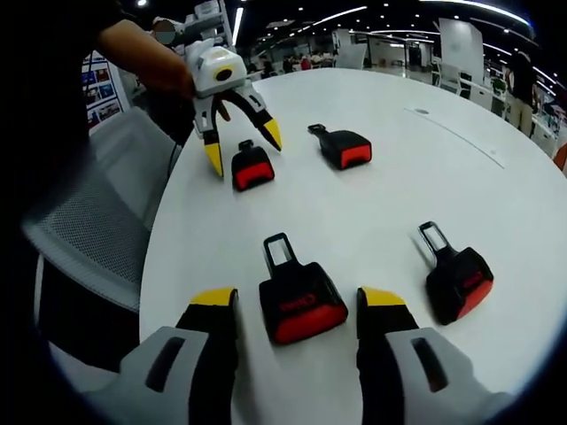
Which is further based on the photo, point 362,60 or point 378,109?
point 362,60

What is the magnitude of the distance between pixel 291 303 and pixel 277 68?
22.334 ft

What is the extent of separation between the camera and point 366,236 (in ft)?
0.51

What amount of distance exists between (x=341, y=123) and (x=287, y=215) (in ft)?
0.83

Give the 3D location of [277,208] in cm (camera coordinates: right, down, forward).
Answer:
(-1.3, -0.2, 20.3)

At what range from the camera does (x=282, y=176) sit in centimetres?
24.4

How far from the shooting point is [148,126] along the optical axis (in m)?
0.36

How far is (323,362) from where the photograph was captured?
0.304ft

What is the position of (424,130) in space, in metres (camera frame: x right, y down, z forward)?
(0.268, -0.158, 0.277)

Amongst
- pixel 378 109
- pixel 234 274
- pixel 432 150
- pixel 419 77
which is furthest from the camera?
pixel 419 77

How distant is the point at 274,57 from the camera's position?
488.6 centimetres

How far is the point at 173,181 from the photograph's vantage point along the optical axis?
1.045ft

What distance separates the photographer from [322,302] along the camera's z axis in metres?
0.10

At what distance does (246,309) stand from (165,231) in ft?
0.56

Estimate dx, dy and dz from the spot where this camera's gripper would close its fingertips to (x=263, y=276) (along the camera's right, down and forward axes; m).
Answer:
(-0.026, -0.006, 0.024)

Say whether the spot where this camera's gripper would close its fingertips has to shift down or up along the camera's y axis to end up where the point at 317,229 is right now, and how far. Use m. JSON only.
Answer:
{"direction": "up", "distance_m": 0.044}

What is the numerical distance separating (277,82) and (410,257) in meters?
1.29

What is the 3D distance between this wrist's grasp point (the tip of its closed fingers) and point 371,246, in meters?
0.08

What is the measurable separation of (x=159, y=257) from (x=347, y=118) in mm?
419

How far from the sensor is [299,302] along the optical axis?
100 millimetres

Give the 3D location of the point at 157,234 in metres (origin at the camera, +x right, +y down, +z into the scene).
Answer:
(-0.189, 0.034, 0.219)

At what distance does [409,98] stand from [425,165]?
1.453 feet

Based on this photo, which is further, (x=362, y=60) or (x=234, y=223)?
(x=362, y=60)

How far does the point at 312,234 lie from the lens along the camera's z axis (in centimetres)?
17.0

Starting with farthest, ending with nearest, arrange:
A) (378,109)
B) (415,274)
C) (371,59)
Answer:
1. (371,59)
2. (378,109)
3. (415,274)

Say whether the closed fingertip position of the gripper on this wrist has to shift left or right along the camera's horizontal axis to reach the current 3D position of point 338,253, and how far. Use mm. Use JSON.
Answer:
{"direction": "right", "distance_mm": 37}

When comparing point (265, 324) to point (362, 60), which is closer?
point (265, 324)
